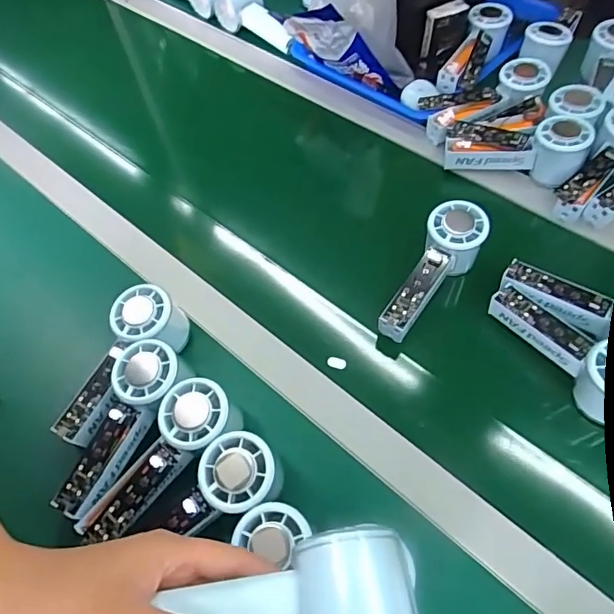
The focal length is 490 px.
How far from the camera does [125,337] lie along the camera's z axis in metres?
0.438

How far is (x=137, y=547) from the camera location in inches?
9.85

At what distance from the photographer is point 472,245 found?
1.550 feet

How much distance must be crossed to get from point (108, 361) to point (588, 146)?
53.2cm

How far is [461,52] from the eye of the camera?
65.6 centimetres

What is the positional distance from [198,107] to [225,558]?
1060 millimetres

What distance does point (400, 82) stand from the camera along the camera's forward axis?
0.645 m

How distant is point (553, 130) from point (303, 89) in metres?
0.339

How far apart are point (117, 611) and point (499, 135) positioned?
56.4 cm

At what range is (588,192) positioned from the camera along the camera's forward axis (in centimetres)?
51.4

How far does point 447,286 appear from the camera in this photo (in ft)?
1.768

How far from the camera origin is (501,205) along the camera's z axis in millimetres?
600

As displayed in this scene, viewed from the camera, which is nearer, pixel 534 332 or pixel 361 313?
pixel 534 332

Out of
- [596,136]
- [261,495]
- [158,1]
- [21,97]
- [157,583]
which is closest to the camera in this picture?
[157,583]

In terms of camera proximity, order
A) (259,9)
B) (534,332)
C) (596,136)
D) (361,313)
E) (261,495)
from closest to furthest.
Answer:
(261,495)
(534,332)
(596,136)
(259,9)
(361,313)

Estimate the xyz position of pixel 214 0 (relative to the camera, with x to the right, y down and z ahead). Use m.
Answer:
(-0.140, -0.468, 0.744)

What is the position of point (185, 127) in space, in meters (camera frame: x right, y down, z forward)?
(-0.297, -0.437, 1.187)

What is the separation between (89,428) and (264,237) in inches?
40.80

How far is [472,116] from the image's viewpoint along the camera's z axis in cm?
59.8

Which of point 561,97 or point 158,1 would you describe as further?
point 158,1

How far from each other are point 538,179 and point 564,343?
0.227 m

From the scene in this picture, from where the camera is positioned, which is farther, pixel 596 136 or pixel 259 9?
pixel 259 9

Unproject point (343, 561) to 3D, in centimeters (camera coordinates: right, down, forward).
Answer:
(1.8, 12.6, 24.1)
